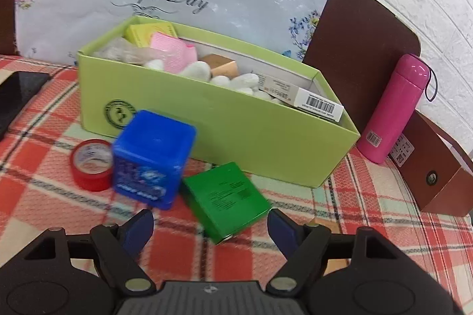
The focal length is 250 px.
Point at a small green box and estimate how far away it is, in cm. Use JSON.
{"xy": [225, 199], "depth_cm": 20.5}
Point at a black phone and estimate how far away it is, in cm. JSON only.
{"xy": [5, 106], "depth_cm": 21.7}
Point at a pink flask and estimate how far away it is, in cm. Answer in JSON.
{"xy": [392, 108], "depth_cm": 31.4}
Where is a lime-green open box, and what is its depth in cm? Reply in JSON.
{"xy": [223, 124], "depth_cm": 21.8}
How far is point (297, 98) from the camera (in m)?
0.213
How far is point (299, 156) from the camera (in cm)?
23.9
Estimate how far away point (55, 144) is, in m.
0.214
